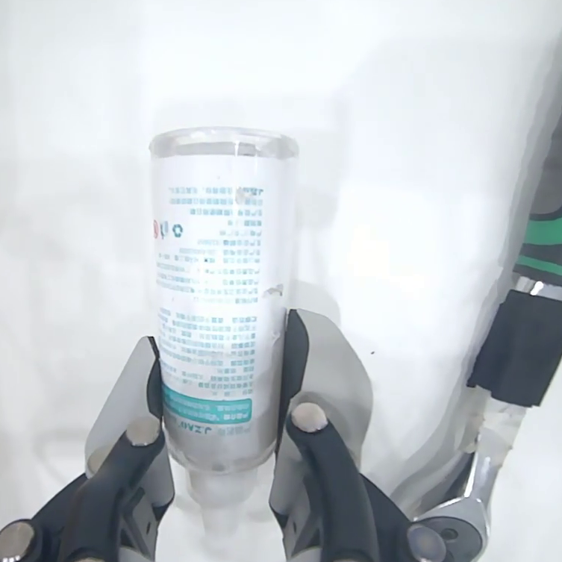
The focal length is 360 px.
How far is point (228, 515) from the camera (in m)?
0.172
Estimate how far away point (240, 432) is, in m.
0.098
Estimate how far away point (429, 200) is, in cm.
11.4
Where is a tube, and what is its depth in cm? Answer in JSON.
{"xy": [225, 191], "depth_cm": 7.8}
